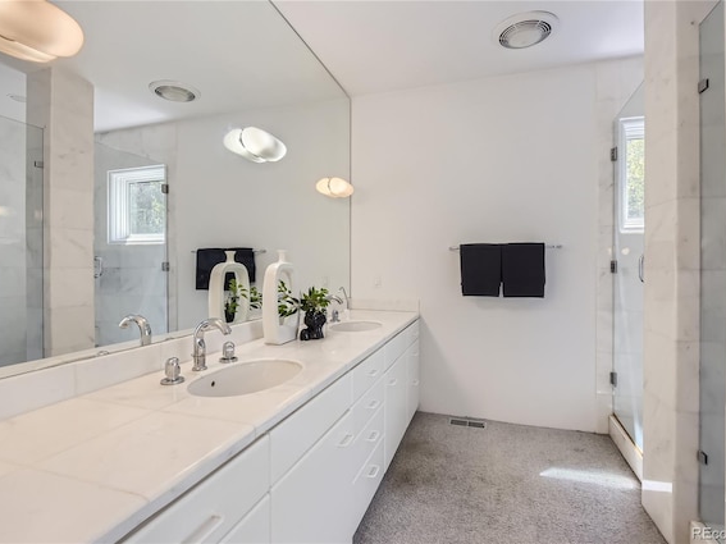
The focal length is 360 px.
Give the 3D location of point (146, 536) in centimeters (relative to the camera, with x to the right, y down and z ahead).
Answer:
(-33, 41, 55)

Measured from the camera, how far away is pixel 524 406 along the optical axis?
2519mm

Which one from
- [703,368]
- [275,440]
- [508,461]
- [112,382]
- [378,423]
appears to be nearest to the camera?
[275,440]

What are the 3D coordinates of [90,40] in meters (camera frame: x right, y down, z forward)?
(-0.84, -0.71, 1.10)

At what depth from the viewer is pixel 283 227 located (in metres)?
2.22

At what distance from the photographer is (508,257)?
2414 mm

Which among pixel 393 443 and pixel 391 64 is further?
pixel 391 64

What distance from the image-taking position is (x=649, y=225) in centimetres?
156

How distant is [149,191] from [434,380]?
2.22 meters

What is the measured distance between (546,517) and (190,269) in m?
1.94

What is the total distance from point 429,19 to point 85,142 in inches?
71.0

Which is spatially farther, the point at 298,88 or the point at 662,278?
the point at 298,88

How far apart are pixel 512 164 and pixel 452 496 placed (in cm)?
212

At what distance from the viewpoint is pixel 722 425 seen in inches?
49.0

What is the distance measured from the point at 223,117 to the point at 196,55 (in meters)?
0.26

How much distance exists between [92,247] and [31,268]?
0.17 metres

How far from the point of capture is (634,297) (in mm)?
2110

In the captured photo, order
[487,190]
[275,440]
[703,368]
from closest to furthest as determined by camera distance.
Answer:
[275,440] < [703,368] < [487,190]

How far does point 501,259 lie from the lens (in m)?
2.43

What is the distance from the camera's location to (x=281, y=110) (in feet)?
7.22

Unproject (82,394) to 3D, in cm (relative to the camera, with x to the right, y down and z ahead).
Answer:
(-80, 35, 102)

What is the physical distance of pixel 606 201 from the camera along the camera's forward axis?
2346 mm

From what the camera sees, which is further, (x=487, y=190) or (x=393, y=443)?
(x=487, y=190)
